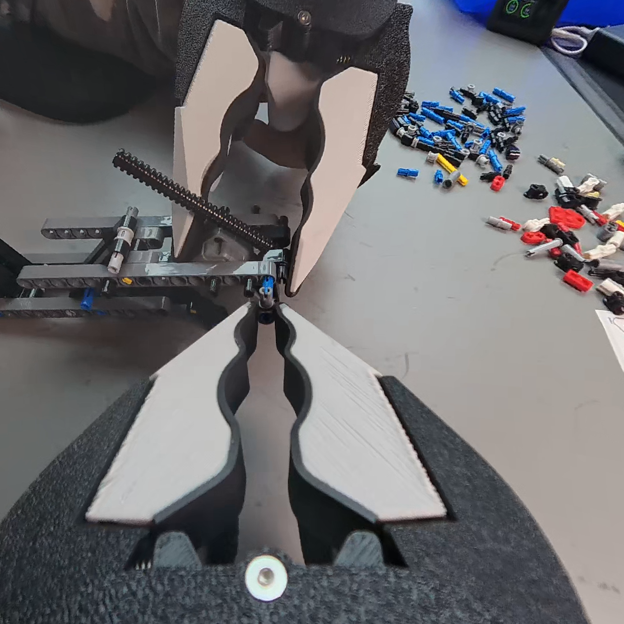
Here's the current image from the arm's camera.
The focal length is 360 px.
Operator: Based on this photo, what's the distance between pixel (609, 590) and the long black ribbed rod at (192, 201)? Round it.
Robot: 24 centimeters
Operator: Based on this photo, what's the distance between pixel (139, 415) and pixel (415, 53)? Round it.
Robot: 52 centimeters
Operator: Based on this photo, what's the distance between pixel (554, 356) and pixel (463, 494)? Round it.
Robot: 20 centimeters
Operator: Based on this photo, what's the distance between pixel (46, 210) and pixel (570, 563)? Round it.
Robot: 35 centimeters
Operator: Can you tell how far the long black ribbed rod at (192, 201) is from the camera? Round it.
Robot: 15 centimeters
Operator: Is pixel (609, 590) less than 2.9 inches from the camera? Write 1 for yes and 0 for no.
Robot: 0
